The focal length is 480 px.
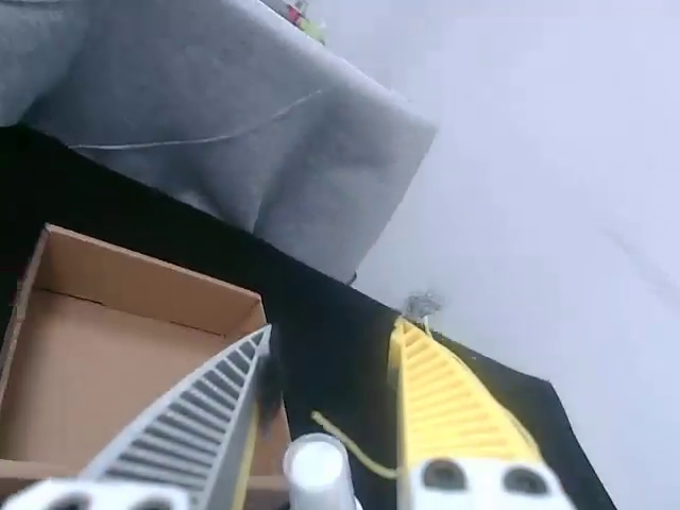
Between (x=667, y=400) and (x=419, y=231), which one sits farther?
(x=419, y=231)

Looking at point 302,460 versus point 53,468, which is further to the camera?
point 53,468

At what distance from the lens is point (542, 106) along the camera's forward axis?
1052 mm

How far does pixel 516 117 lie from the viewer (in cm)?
109.1

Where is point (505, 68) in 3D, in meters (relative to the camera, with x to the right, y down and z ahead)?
(0.420, -0.434, 1.161)

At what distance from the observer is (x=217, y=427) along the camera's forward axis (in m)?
0.090

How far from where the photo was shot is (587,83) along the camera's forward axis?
39.13 inches

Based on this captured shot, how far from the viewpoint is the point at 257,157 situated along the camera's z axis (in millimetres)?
461

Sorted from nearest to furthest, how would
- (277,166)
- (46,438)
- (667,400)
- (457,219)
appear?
(46,438) < (277,166) < (667,400) < (457,219)

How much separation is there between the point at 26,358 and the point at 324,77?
0.990 feet

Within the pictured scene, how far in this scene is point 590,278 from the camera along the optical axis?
86.6 cm

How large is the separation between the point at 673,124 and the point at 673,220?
0.180m

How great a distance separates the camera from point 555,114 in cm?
102.4

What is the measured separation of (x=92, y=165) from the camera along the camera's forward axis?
1.479 feet

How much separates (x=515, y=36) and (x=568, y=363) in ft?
2.563

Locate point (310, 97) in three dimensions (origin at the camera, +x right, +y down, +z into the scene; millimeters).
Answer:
(-17, -133, 422)

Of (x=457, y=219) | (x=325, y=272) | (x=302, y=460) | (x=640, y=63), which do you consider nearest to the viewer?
(x=302, y=460)

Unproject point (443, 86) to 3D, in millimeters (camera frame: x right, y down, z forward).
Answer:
(303, -435, 1290)

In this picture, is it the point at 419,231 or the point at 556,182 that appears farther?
the point at 419,231

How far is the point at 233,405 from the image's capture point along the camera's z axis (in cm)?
9.6

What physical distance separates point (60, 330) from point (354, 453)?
24.4 cm

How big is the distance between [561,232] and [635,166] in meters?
0.168

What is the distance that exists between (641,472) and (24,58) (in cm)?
92.1
